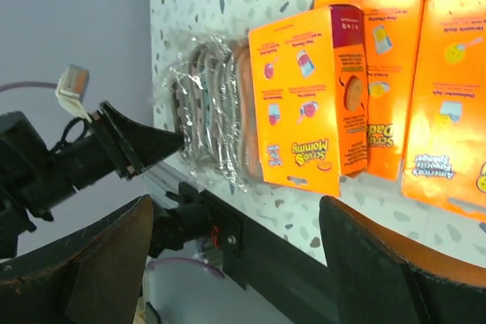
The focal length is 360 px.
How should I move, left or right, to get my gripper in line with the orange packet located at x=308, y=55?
right

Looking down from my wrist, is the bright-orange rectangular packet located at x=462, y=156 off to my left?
No

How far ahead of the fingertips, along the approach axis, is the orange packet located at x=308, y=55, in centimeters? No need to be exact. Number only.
17

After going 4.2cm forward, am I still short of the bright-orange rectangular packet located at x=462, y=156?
Yes

